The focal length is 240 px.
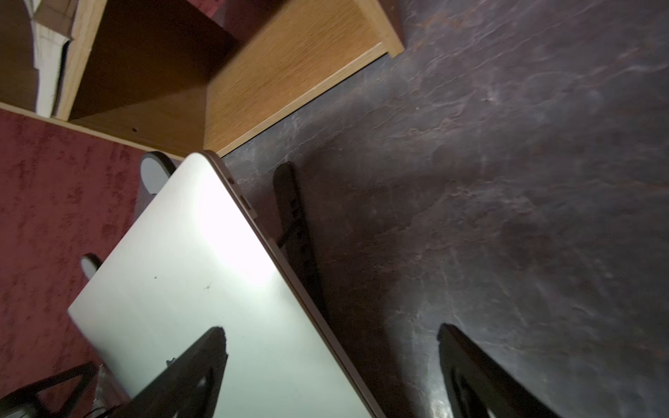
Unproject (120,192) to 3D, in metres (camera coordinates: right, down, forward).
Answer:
(-0.599, -0.044, 0.649)

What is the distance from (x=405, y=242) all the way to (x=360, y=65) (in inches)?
6.04

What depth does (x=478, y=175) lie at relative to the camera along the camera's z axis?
6.18 inches

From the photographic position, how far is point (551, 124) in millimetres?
140

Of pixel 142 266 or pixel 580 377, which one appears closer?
pixel 580 377

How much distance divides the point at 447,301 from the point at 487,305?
2.1cm

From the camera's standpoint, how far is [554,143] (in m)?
0.14

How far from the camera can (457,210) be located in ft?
0.53

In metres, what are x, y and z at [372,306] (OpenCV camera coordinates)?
(0.030, 0.070, 0.185)

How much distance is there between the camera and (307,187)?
250 mm

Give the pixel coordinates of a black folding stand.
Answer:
[291,203]

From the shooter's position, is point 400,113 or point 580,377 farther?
point 400,113

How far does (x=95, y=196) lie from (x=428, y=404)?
32.88 inches

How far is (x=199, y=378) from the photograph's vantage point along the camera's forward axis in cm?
7.8

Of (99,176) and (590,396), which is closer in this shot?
(590,396)

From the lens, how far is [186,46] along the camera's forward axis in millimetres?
355

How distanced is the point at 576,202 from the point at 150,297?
28.9 cm

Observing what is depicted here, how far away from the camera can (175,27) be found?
34.4 cm
